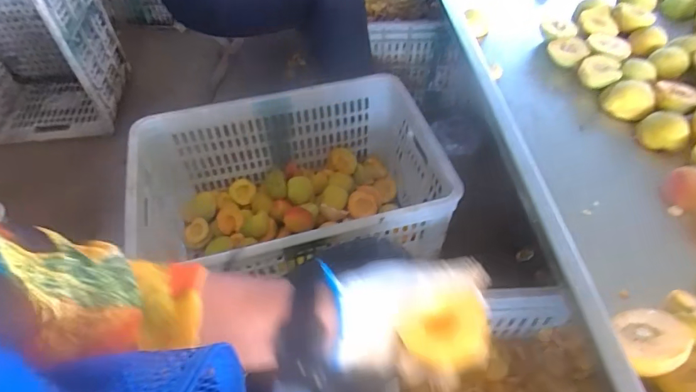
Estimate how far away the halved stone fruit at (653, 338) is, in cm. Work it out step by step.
Edge pixels: (618, 339), (694, 339)
Physical span ≈ 6.6 cm
Span in the image = 694 - 618 = 76 px
Focal length ≈ 440 px
Distance from the camera = focal length × physical span / span in the image = 440 × 6.6 / 76 = 38.2 cm
